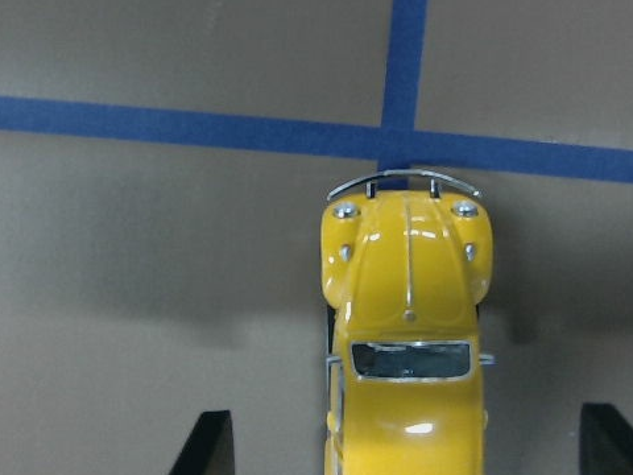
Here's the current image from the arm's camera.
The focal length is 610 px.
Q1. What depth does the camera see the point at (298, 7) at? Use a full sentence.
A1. Judging by eye, the point at (298, 7) is 17.5 cm from the camera.

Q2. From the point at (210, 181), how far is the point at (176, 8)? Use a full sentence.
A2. Between the point at (210, 181) and the point at (176, 8), the distance is 5.1 cm.

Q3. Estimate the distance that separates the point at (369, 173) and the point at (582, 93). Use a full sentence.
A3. Measured in 3D, the distance from the point at (369, 173) to the point at (582, 93) is 6.7 cm.

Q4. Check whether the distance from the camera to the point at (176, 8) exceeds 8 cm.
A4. Yes

